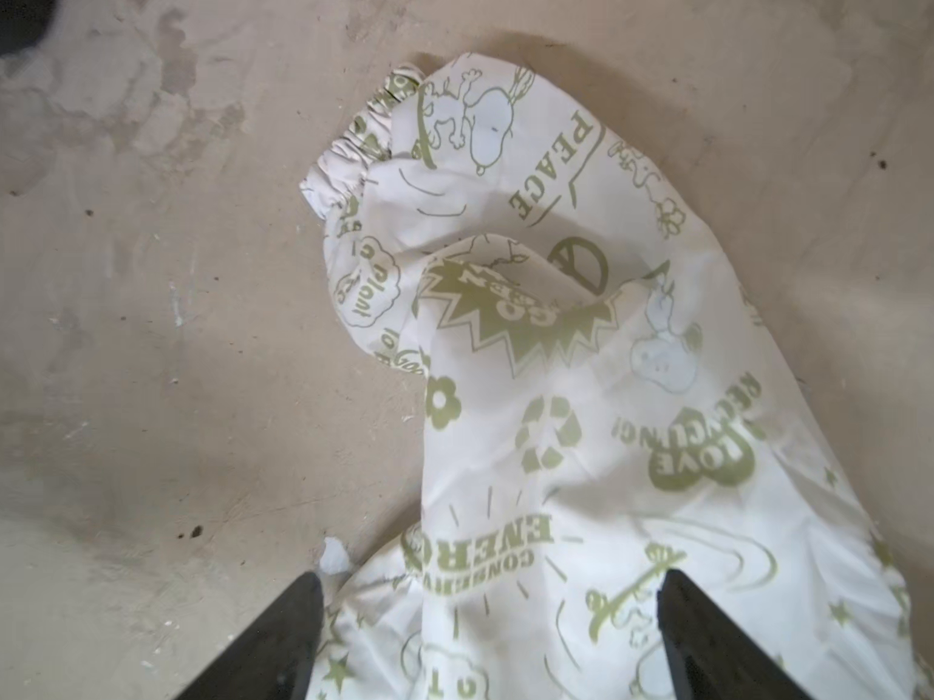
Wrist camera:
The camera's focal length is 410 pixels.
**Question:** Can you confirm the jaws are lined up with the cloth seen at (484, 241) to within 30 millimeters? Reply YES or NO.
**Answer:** NO

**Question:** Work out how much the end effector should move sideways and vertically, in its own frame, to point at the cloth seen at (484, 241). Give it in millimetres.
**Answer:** Left 3 millimeters, up 50 millimeters

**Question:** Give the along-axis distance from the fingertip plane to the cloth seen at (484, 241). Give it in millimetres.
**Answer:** Around 132 millimeters

